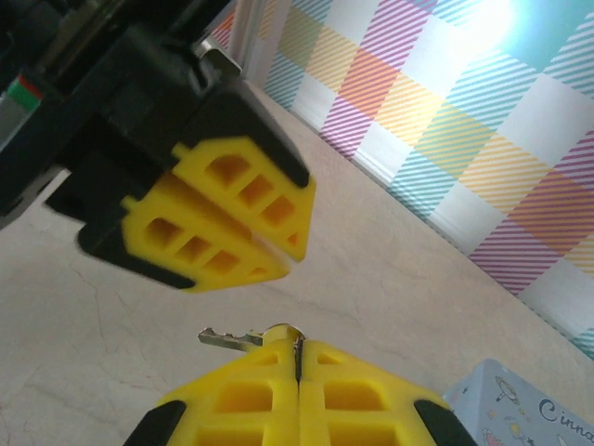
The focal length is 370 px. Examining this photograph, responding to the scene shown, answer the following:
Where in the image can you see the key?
[243,339]

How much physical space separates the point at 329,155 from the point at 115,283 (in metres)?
0.433

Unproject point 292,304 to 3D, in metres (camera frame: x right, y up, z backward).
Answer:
(0.000, -0.082, -0.376)

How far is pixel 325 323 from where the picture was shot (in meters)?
0.372

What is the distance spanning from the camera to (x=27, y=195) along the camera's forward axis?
87 mm

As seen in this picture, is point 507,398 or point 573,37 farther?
point 573,37

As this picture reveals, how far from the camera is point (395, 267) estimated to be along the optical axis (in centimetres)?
48.1

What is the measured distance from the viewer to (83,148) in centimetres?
8.5

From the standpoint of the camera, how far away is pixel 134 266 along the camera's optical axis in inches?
4.09

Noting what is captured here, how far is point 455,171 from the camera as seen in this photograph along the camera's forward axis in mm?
562

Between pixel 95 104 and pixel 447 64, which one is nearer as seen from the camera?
pixel 95 104

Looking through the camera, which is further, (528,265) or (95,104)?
(528,265)

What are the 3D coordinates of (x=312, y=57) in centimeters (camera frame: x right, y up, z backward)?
(3.7, 31.2, -67.8)

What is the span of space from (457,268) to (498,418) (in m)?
0.290

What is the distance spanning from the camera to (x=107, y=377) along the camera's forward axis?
0.265m

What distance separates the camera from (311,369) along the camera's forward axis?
75mm

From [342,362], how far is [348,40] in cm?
65.2

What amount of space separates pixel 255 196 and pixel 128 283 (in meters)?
0.268
